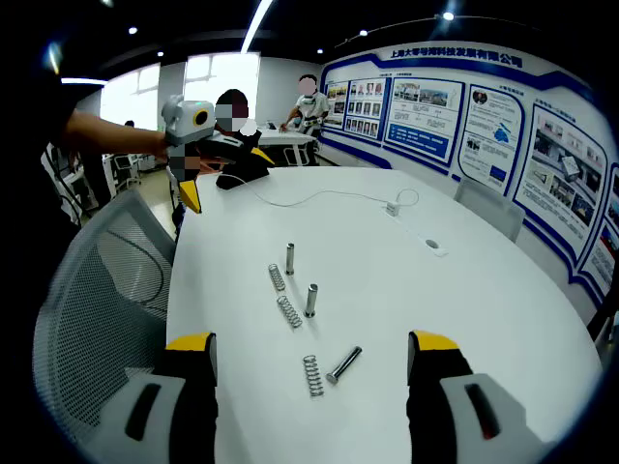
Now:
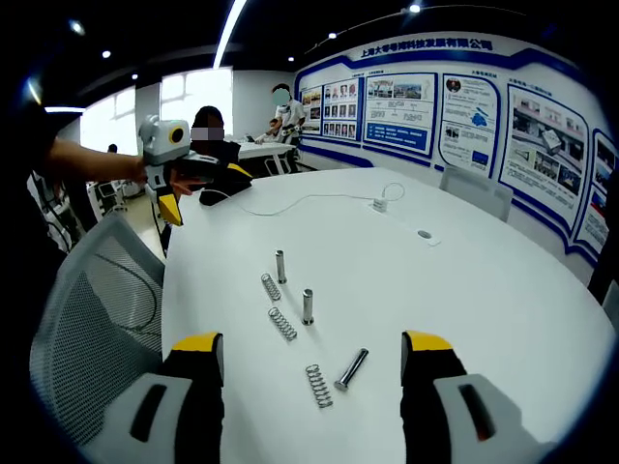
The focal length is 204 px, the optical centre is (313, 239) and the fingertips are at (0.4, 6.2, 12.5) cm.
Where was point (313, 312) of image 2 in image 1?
[315, 306]
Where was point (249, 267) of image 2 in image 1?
[258, 255]
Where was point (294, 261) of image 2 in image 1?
[302, 254]
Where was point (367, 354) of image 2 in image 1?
[361, 352]
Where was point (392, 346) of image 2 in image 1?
[390, 346]
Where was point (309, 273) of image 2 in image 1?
[316, 267]
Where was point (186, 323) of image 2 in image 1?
[192, 305]
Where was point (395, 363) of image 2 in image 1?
[398, 362]
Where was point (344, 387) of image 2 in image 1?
[335, 380]
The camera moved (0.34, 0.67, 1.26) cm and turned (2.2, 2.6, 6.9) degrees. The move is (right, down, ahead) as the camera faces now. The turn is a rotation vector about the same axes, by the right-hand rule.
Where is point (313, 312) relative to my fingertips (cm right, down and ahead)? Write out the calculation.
Same point in image 1: (315, 306)
Lens distortion: small
Corrected for the turn = (315, 306) rotated by (-2.2, -2.6, -6.9) degrees = (314, 315)
Shift in y = 315 − 312 = 3 px, too small to triangulate
Estimated depth ≈ 27.8 cm
Right of the camera ≈ 0.1 cm
Down from the camera ≈ 10.4 cm
Offset = (right, down, depth) − fingertips = (0.1, 10.4, 27.8) − (0.4, 6.2, 12.5) = (-0.3, 4.2, 15.3) cm
Would the fingertips close on that exact spot? no
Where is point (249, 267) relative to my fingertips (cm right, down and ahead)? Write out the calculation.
Same point in image 1: (258, 255)
Lens distortion: small
Corrected for the turn = (258, 255) rotated by (-2.2, -2.6, -6.9) degrees = (251, 270)
Shift in y = 270 − 267 = 3 px, too small to triangulate
Estimated depth ≈ 35.9 cm
Right of the camera ≈ -11.7 cm
Down from the camera ≈ 5.1 cm
Offset = (right, down, depth) − fingertips = (-11.7, 5.1, 35.9) − (0.4, 6.2, 12.5) = (-12.1, -1.1, 23.4) cm
Would the fingertips close on that exact spot? no
